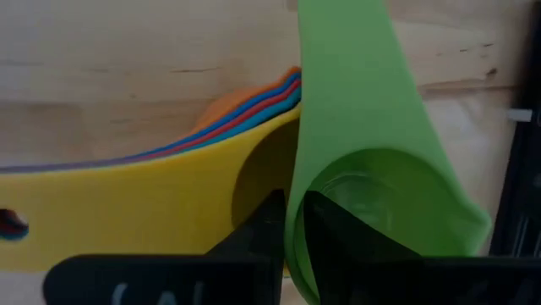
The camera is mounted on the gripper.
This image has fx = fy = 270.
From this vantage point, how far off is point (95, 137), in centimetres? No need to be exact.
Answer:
Around 12 centimetres
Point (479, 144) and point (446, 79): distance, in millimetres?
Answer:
Around 89 millimetres
